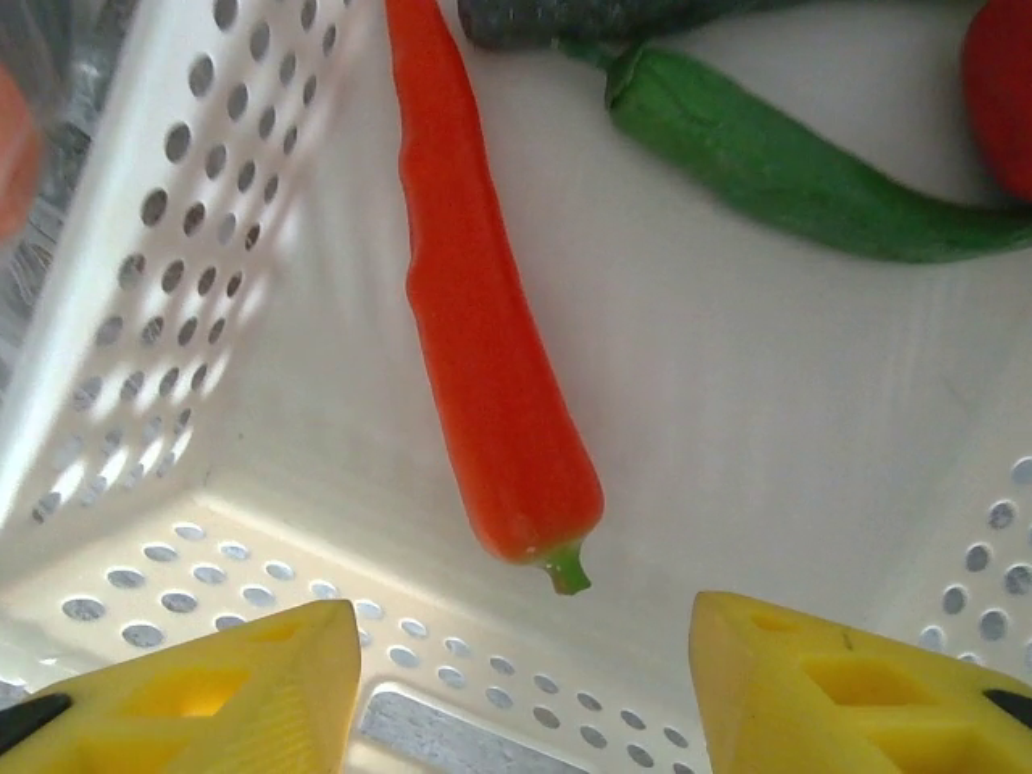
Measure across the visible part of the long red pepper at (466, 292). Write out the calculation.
Physical span ≈ 16.3 cm
Opposite edges: (392, 61), (564, 593)
Apparent span = √((564 − 392)² + (593 − 61)²) = 559 px
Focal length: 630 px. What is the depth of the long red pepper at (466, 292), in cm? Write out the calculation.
Depth = focal length × physical span / apparent span = 630 × 16.3 / 559 = 18.4 cm
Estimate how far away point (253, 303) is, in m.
0.20
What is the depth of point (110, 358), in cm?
14.1
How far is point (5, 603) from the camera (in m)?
0.14
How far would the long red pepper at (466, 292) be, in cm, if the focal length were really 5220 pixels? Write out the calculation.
Depth = focal length × physical span / apparent span = 5220 × 16.3 / 559 = 152.2 cm
